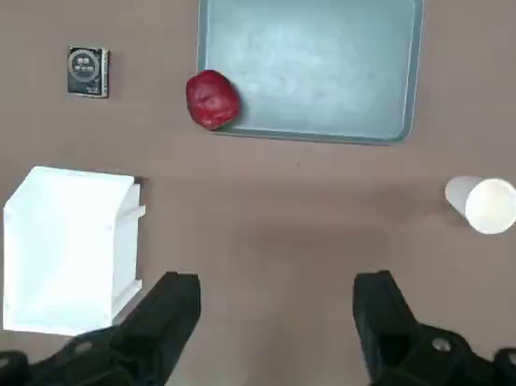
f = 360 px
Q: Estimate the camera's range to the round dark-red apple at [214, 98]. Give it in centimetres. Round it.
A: 52cm
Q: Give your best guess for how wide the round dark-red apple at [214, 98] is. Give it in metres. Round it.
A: 0.08m
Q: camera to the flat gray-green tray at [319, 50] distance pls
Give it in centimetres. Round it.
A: 58cm
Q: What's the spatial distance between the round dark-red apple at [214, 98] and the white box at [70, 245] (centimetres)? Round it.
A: 33cm
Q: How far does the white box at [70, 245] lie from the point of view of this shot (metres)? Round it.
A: 0.57m
